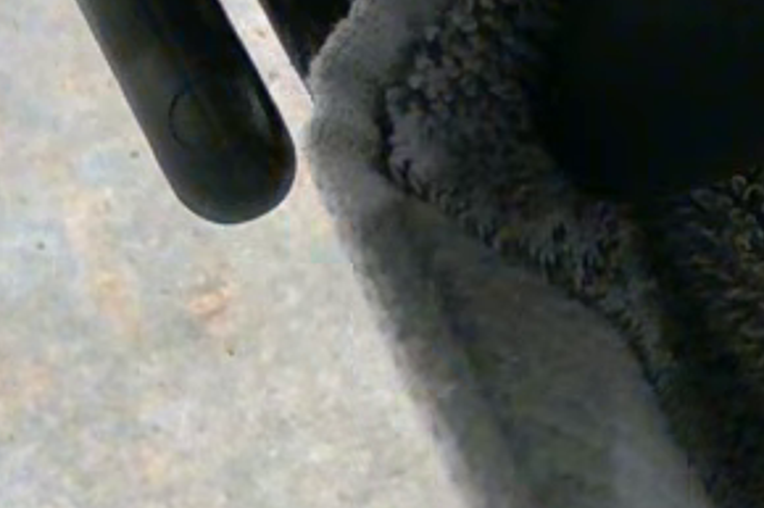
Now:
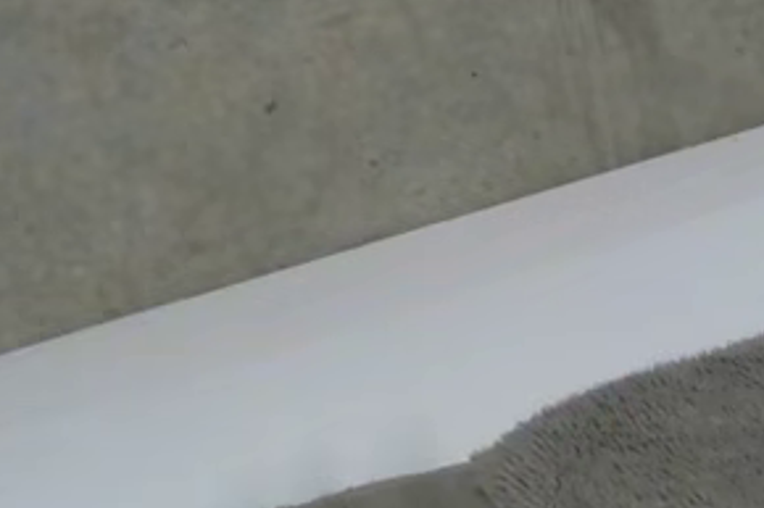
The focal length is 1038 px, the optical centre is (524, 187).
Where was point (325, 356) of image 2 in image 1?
out of view
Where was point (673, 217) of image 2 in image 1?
out of view
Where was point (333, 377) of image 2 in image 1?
out of view
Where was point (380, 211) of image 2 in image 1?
out of view
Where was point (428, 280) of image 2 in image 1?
out of view
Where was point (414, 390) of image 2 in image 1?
out of view
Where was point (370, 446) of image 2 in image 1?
out of view
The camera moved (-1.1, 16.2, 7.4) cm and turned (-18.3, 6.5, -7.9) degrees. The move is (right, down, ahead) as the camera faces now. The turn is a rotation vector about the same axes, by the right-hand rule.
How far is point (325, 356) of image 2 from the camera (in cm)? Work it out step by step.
Match in image 1: out of view, so can't triangulate
Depth: about 49.4 cm
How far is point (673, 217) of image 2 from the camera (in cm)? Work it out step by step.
Match in image 1: out of view, so can't triangulate
Depth: about 59.5 cm
